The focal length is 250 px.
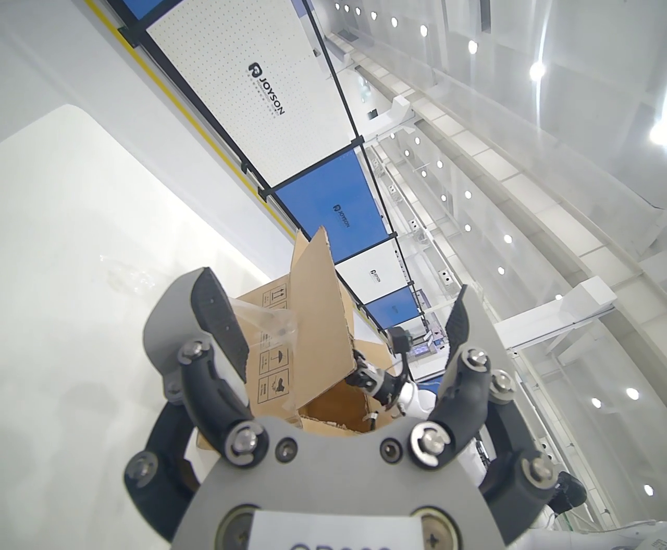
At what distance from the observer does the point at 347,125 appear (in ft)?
7.45

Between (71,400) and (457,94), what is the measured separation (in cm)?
1135.3

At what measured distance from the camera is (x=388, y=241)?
359.6cm

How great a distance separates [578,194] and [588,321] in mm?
3576

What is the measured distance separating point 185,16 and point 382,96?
1032.4 centimetres

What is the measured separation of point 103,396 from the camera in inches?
10.00

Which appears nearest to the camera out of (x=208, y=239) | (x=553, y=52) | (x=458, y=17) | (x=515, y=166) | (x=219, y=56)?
(x=208, y=239)

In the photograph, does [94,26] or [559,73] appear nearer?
[94,26]

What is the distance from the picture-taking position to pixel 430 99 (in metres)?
9.43

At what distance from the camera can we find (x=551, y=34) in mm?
4972

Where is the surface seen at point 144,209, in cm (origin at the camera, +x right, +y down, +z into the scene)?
(-32.8, -10.9, 40.1)

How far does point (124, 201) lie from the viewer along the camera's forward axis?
37.1 centimetres

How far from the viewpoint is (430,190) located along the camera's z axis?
9.91 meters

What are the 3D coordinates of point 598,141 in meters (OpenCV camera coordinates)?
(6.372, -3.289, 5.508)

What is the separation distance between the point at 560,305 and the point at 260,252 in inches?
308.25

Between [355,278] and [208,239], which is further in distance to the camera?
[355,278]

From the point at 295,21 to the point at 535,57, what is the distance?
7.54 metres

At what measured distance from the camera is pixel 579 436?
641.2 centimetres

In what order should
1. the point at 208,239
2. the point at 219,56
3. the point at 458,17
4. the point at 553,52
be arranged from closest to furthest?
the point at 208,239 < the point at 219,56 < the point at 553,52 < the point at 458,17

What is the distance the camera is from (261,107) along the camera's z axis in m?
2.01

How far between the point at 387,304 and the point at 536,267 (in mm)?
5702

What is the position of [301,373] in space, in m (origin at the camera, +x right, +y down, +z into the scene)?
(-0.048, 0.122, 0.307)

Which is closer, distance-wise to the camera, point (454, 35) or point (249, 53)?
point (249, 53)
